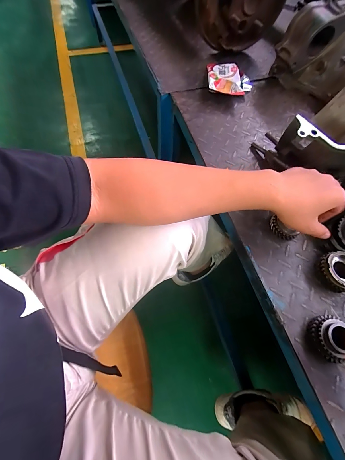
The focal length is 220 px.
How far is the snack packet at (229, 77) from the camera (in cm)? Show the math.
Edges: (208, 83), (251, 83)
True span ≈ 12.0 cm
Apparent span = 251 - 208 = 43 px
Depth = focal length · true span / apparent span = 220 · 12.0 / 43 = 61.4 cm
